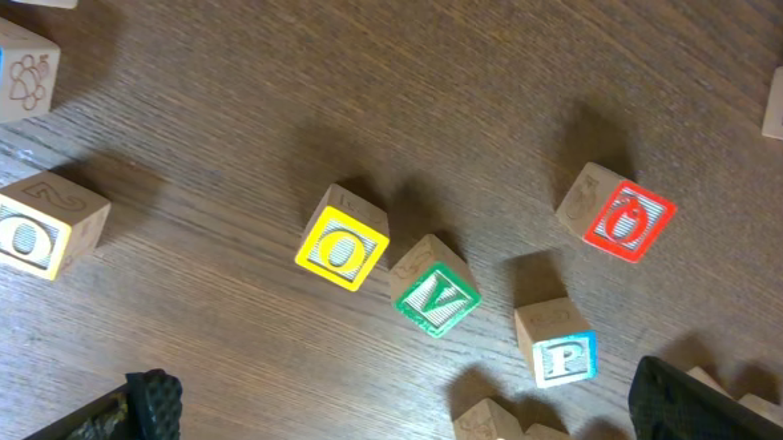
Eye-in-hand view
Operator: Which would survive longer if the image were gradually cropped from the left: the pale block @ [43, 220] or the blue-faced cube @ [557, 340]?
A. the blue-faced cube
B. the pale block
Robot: A
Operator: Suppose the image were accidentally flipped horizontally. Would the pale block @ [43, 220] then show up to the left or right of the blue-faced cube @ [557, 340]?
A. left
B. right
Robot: B
